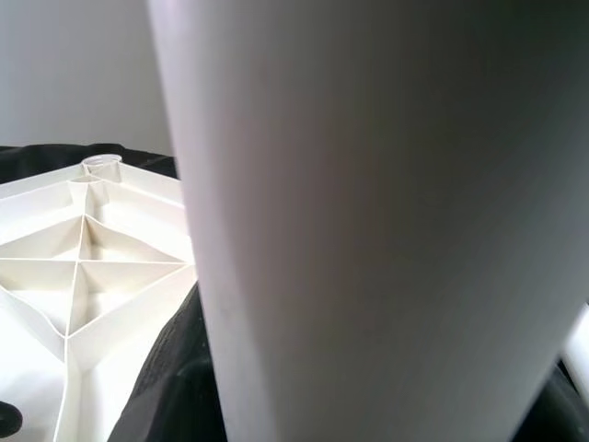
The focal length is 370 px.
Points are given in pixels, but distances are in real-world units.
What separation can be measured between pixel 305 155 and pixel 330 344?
0.093 ft

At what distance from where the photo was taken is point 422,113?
0.044 metres

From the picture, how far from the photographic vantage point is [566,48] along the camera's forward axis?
0.043m

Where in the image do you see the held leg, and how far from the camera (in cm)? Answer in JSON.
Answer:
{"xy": [367, 230], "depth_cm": 4.9}

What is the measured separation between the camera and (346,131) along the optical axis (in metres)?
0.046

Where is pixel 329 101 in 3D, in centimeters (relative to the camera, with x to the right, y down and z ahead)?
(0.4, -1.4, 4.5)

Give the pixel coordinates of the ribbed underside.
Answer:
(83,268)

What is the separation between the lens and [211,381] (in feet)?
0.208

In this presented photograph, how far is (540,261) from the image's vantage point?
0.054 metres

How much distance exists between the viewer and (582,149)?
48mm

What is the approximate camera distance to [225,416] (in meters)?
0.066

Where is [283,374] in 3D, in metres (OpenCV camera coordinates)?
(-0.002, 0.025, 0.059)

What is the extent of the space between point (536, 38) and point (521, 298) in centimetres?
3.5

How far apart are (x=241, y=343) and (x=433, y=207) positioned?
0.119 feet

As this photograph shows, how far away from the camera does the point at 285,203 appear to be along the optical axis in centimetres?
5.1

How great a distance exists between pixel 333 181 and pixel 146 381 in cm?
4.6
